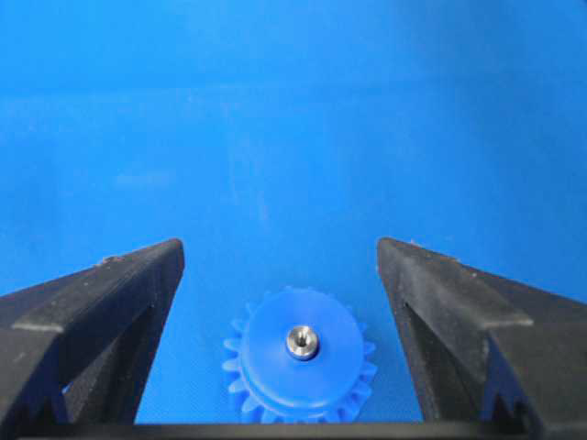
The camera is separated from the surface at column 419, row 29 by 396 millimeters.
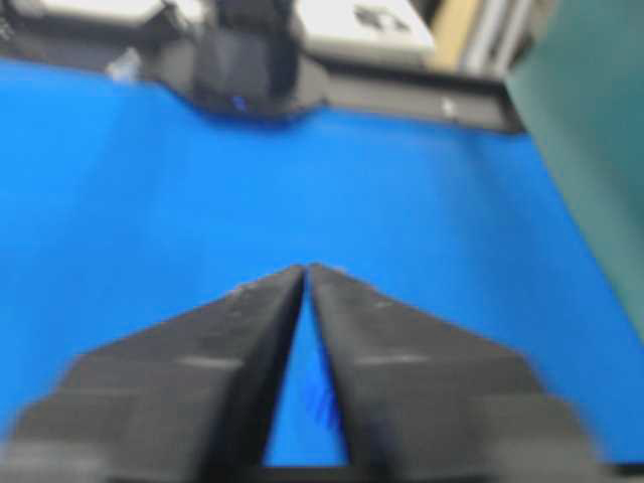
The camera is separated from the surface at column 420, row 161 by 715 millimeters.
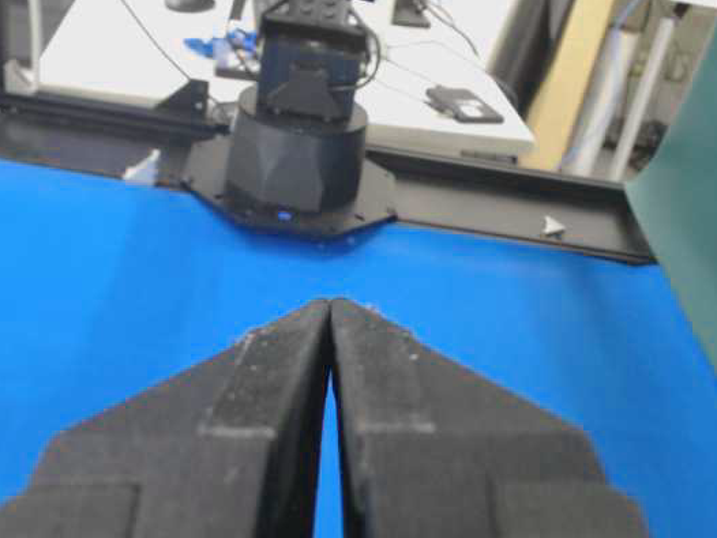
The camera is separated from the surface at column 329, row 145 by 762 millimeters.
